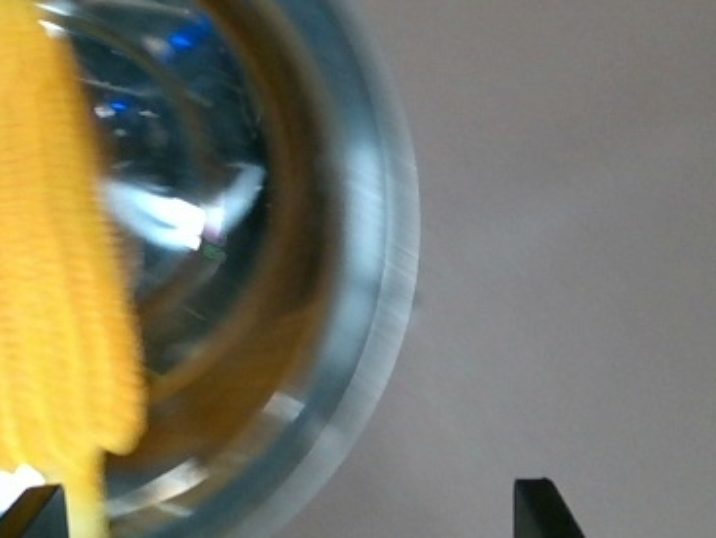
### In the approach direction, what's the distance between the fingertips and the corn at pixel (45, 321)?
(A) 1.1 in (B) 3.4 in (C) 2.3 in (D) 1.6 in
B

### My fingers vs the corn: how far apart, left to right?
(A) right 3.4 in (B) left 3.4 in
B

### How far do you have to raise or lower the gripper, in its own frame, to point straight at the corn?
up 0.6 in

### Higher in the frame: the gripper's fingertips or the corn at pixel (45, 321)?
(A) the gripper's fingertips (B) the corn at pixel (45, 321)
B

